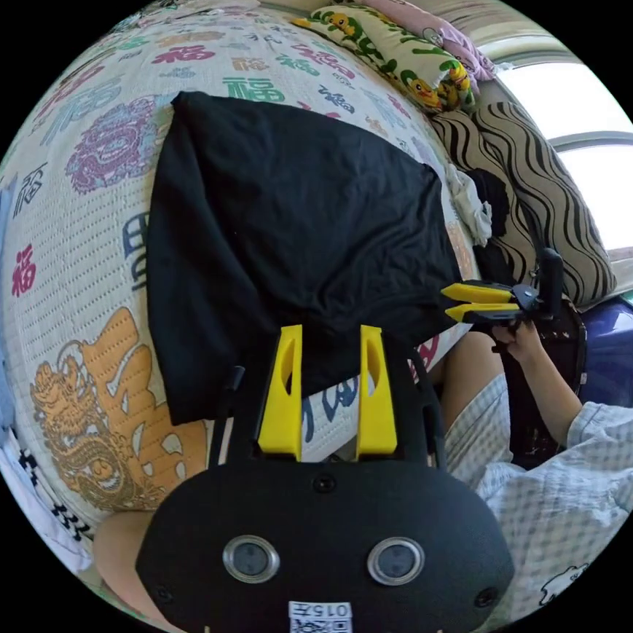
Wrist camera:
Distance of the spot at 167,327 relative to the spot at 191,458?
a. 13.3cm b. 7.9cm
a.
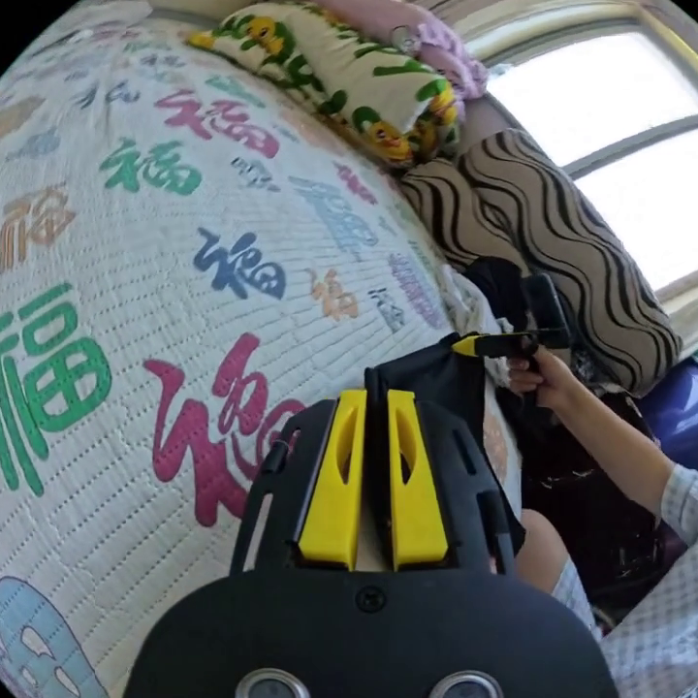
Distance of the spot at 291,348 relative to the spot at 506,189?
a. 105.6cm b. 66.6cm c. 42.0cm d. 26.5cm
a.
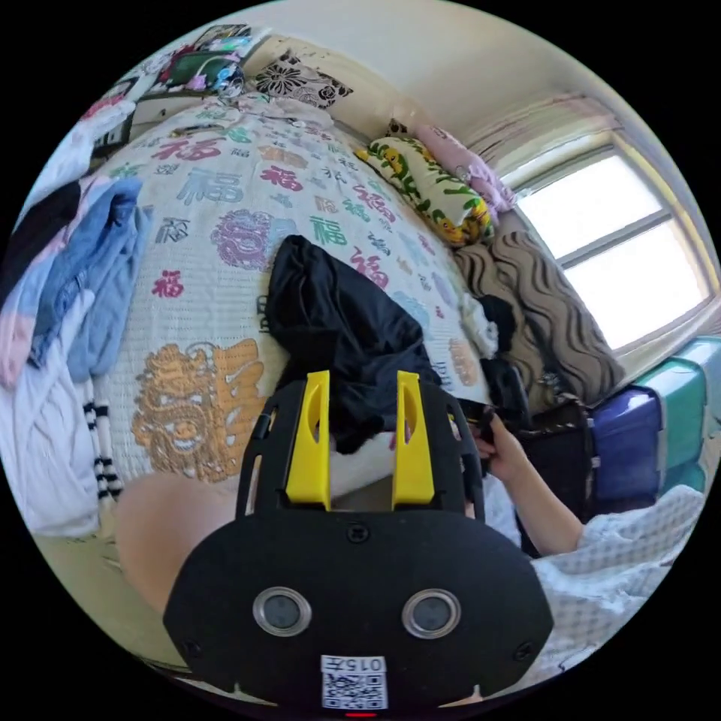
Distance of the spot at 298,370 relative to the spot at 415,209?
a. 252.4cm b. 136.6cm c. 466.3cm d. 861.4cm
b.
